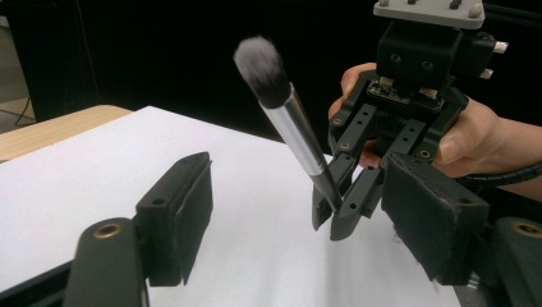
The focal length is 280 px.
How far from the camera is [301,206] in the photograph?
352mm

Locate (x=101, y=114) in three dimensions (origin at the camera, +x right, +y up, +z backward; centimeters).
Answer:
(-31.6, 7.3, -51.3)

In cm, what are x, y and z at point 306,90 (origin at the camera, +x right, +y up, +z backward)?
(12.9, 23.6, -103.0)

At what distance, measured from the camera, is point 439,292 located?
0.905ft

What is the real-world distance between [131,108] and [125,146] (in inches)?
40.35

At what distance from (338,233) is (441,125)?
3.57 inches

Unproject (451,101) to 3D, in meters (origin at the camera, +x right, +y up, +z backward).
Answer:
(0.115, 0.033, -0.176)

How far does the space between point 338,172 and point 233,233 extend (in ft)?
0.562

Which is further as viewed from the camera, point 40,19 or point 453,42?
point 40,19

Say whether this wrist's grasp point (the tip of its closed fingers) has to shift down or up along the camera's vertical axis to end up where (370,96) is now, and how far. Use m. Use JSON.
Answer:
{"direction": "up", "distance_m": 0.047}

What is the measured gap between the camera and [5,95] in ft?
4.516

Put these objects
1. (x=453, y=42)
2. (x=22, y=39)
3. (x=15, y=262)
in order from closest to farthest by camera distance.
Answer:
(x=453, y=42) < (x=15, y=262) < (x=22, y=39)

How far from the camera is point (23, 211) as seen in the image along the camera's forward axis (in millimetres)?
254

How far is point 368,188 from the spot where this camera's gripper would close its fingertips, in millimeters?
52

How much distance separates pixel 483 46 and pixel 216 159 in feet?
1.100

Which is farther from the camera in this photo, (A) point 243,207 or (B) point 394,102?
(A) point 243,207

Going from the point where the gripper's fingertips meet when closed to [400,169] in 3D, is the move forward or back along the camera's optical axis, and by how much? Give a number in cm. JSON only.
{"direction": "back", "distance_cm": 2.3}

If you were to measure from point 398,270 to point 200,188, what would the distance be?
0.283 metres

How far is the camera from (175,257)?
66mm

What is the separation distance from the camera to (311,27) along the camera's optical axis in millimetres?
947

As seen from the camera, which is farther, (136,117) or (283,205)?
(136,117)

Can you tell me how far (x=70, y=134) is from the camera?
42.9 cm

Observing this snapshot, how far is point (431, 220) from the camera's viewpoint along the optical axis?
0.077 metres

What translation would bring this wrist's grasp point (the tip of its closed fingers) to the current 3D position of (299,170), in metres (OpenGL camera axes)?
(0.034, -0.019, -0.317)

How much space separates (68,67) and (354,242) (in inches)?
53.70

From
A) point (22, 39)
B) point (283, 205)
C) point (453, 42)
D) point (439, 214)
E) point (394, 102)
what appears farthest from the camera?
point (22, 39)

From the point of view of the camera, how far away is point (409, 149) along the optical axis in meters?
0.160
